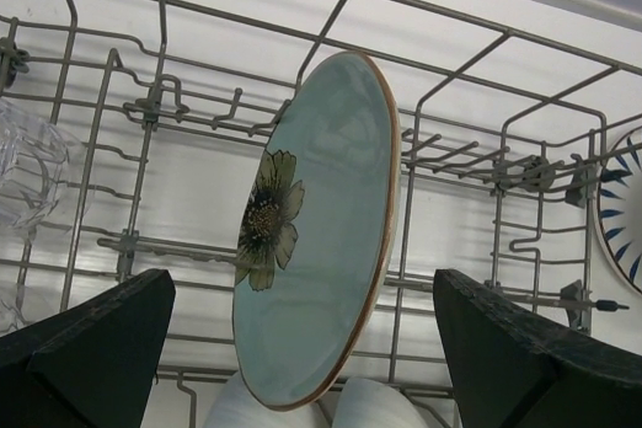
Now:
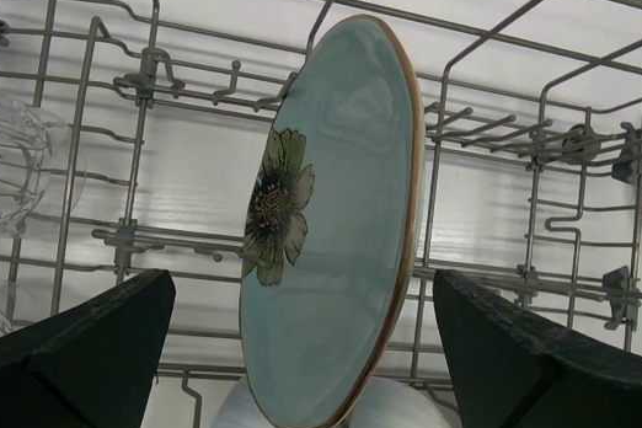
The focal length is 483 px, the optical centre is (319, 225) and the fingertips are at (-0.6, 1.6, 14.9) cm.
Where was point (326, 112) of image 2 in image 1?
[315, 136]
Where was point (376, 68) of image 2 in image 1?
[361, 97]
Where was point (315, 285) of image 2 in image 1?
[302, 290]
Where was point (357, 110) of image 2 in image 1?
[342, 134]
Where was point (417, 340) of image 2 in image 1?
[394, 348]
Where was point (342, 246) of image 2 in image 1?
[326, 257]
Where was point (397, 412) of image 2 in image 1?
[376, 403]
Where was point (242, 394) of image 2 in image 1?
[236, 386]
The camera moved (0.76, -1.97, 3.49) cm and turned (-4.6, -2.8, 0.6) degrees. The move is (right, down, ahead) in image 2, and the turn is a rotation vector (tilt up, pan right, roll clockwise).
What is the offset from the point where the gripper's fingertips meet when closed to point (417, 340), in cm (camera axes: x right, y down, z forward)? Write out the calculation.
Match in image 1: (394, 348)
Lens distortion: small
Without the rotation = (394, 348) rotated by (4.6, 2.8, -0.6) degrees = (418, 307)
Shift in y = 307 − 340 = -33 px
Pixels from centre = 307 − 225 = 82 px
Depth = (focal length × move down − pixels from centre × move ahead) ÷ shift = (483 × (-1.97) − 82 × 3.49) ÷ (-33) = (-951.51 − 286.18) ÷ (-33) = -1237.69 ÷ (-33) = 37.5 cm
Right of the camera = (x − centre x) × depth ÷ focal length = (417 − 319) × 37.5 ÷ 483 = 7.6 cm
Down from the camera = (y − centre y) × depth ÷ focal length = (340 − 225) × 37.5 ÷ 483 = 8.9 cm
From the fingertips = (right, down, depth) − fingertips = (7.6, 8.9, 37.5) − (-0.6, 1.6, 14.9) = (8.2, 7.3, 22.6) cm
Between the fingers? no
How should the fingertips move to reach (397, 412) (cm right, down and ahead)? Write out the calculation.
Match in image 1: (376, 403)
Lens distortion: small
Without the rotation = (376, 403) rotated by (4.6, 2.8, -0.6) degrees = (400, 360)
Shift in y = 360 − 412 = -52 px
Pixels from centre = 360 − 225 = 135 px
Depth = (focal length × move down − pixels from centre × move ahead) ÷ shift = (483 × (-1.97) − 135 × 3.49) ÷ (-52) = (-951.51 − 471.15) ÷ (-52) = -1422.66 ÷ (-52) = 27.4 cm
Right of the camera = (x − centre x) × depth ÷ focal length = (397 − 319) × 27.4 ÷ 483 = 4.4 cm
Down from the camera = (y − centre y) × depth ÷ focal length = (412 − 225) × 27.4 ÷ 483 = 10.6 cm
From the fingertips = (right, down, depth) − fingertips = (4.4, 10.6, 27.4) − (-0.6, 1.6, 14.9) = (5.0, 9.0, 12.5) cm
Between the fingers? no
